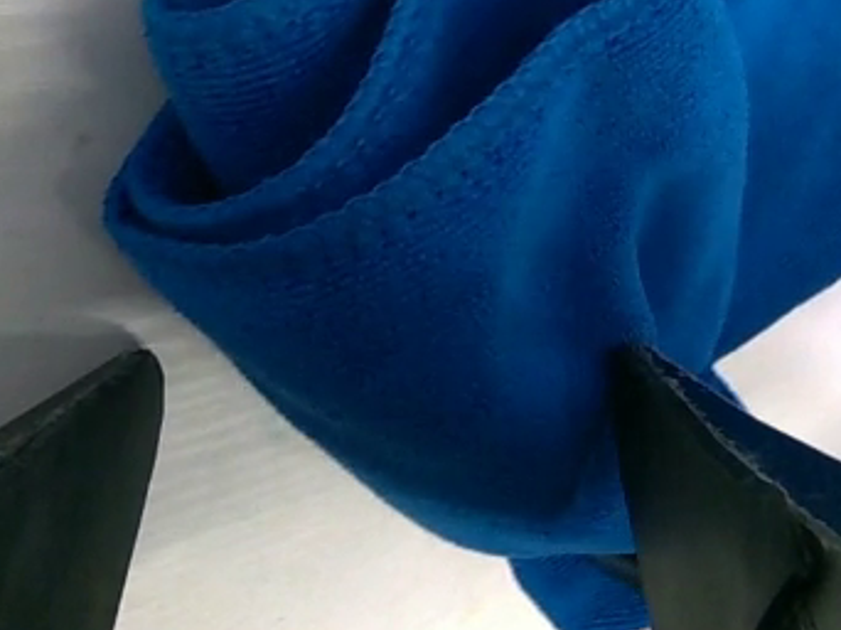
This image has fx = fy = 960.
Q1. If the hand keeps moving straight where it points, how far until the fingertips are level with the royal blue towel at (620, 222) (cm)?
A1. ~0.9 centimetres

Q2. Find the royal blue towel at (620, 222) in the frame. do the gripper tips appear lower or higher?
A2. lower

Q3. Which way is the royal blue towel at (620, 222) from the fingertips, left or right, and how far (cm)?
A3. right: 3.4 centimetres

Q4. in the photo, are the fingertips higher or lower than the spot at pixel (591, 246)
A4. lower

